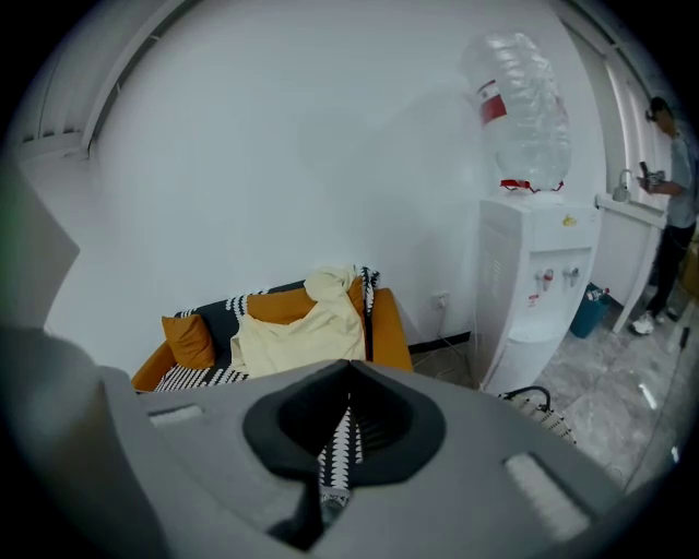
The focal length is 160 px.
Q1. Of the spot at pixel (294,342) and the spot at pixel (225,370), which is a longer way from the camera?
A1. the spot at pixel (225,370)

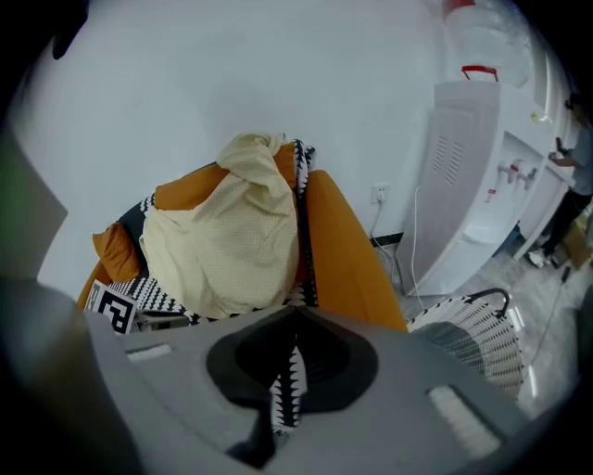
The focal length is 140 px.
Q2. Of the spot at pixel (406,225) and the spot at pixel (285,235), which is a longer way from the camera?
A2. the spot at pixel (406,225)

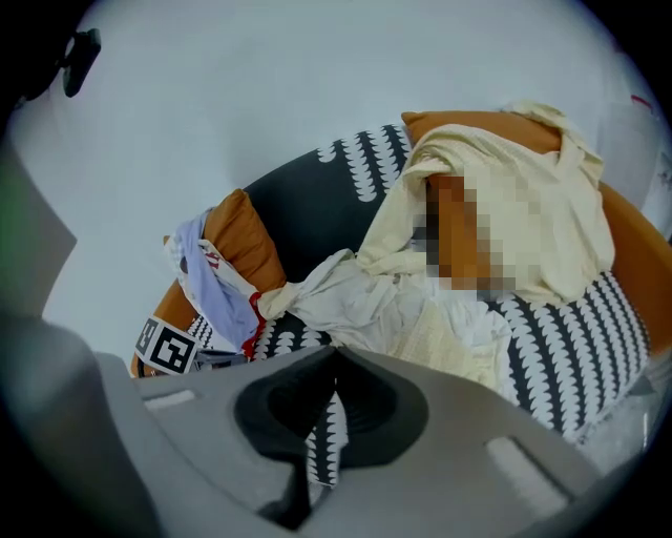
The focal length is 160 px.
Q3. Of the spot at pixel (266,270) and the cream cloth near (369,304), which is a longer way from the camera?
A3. the spot at pixel (266,270)

